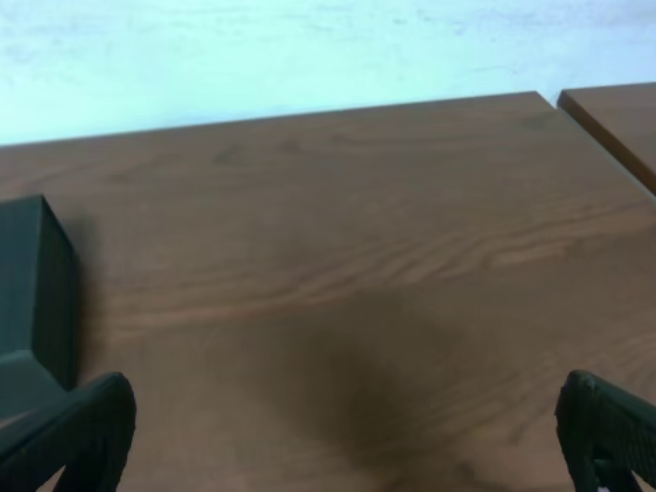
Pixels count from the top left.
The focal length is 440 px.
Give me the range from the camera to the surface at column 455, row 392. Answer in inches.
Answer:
15.7
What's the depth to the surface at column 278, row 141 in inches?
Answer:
25.4
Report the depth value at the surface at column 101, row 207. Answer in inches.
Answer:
21.4
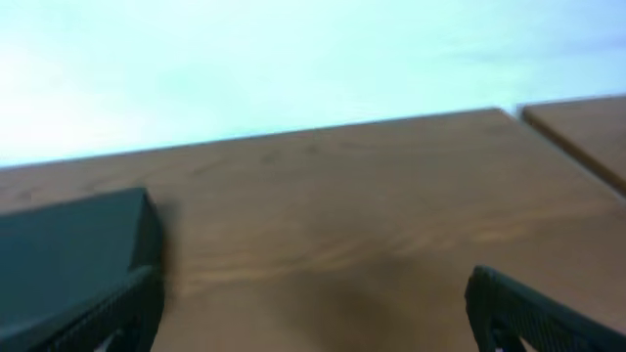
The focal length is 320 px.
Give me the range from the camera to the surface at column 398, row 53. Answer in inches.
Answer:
24.7
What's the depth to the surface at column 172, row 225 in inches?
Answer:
19.7
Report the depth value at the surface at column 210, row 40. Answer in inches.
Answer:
22.0
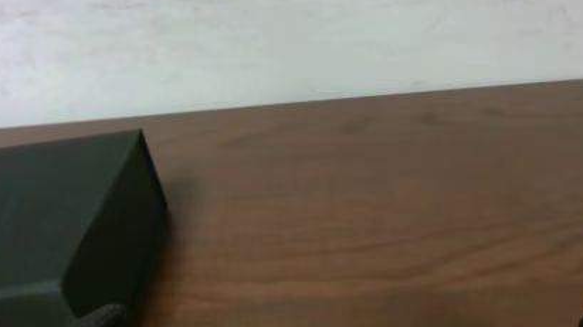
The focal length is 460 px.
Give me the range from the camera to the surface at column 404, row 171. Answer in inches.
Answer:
17.4
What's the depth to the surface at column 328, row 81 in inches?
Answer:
24.0
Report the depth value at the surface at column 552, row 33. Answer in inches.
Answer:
21.6
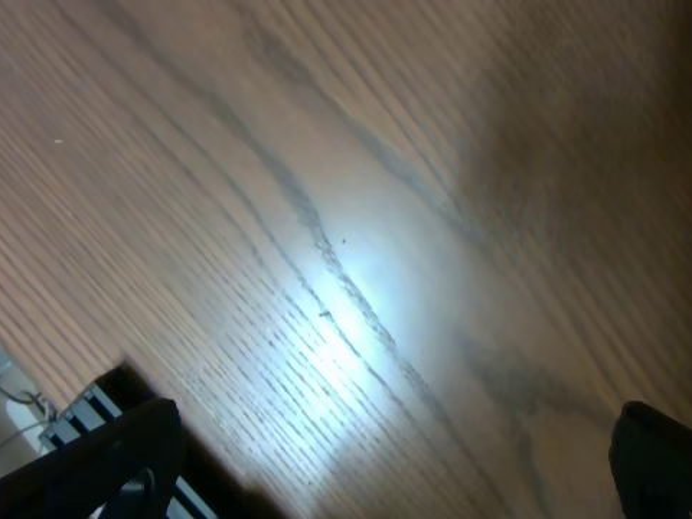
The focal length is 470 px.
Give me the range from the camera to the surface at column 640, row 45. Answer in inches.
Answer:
7.3
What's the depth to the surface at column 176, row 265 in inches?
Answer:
10.3
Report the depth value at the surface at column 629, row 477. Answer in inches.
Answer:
3.3
